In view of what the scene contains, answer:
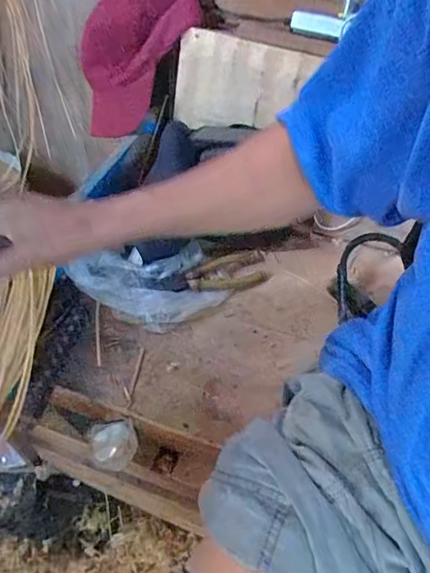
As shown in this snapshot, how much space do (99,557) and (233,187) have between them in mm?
571

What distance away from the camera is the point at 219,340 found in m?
0.579

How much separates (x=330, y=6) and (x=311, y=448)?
65.9 centimetres

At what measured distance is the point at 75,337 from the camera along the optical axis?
560mm

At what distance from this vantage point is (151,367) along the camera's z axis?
0.553 metres

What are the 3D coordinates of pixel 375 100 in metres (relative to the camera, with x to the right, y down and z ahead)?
(0.109, -0.127, 0.309)

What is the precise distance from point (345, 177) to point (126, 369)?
34.4cm

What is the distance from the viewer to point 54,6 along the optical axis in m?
0.810

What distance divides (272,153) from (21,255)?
227 millimetres

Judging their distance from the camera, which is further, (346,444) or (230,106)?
(230,106)

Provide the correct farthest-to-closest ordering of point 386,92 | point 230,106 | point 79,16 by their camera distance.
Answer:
point 79,16
point 230,106
point 386,92

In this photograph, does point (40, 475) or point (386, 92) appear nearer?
point (386, 92)

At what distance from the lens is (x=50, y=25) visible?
2.688 feet

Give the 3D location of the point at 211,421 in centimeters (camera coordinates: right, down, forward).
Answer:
(-0.4, 15.0, 51.1)

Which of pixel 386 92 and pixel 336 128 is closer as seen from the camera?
pixel 386 92

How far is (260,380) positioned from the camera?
1.775ft

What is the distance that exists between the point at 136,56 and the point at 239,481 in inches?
23.92

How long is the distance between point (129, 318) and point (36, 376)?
0.128m

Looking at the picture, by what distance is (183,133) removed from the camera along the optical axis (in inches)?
26.51

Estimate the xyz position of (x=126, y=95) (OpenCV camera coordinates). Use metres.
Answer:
(-0.143, -0.310, 0.742)

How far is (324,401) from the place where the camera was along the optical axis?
388 mm

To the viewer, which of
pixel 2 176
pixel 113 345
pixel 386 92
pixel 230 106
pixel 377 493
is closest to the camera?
pixel 386 92

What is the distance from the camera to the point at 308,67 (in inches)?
25.65
